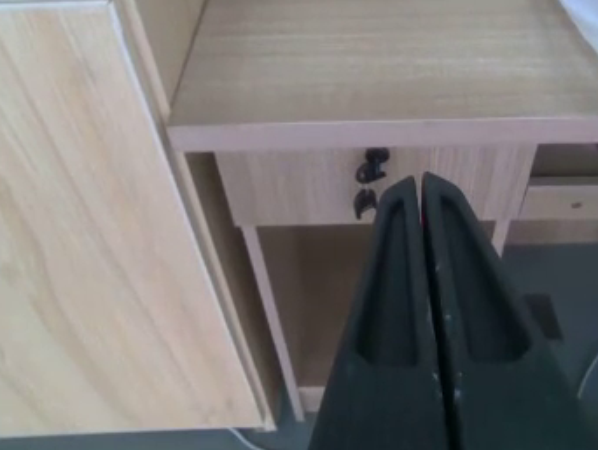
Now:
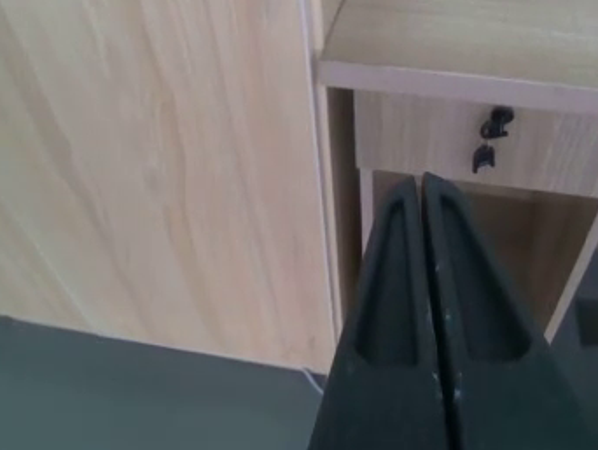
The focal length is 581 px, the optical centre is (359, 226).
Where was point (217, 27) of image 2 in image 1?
[40, 105]
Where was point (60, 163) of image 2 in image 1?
out of view
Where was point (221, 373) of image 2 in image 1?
[140, 448]
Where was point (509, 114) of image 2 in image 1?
[384, 155]
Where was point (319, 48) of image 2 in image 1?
[165, 113]
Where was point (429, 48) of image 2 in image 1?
[288, 95]
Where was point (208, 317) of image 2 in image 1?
[111, 398]
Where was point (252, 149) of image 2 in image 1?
[115, 226]
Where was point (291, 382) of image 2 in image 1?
[219, 442]
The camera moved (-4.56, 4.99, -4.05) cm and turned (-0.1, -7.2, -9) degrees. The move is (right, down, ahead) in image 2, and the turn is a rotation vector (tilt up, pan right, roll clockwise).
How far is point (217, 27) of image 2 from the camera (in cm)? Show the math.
Match in image 1: (40, 105)
Lens distortion: small
Corrected for the turn = (40, 105) rotated by (0.1, 7.2, 9) degrees = (150, 70)
Parallax in x = 150 - 217 = -67 px
Pixels from centre = 150 - 359 = -209 px
Depth = (focal length * move right - pixels from centre * move ahead) / parallax = (581 * (-4.56) - (-209) * (-4.05)) / (-67) = (-2649.36 - 846.45) / (-67) = -3495.81 / (-67) = 52.2 cm
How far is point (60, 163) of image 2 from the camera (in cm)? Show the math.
Match in image 1: out of view, so can't triangulate
Depth: about 69.4 cm
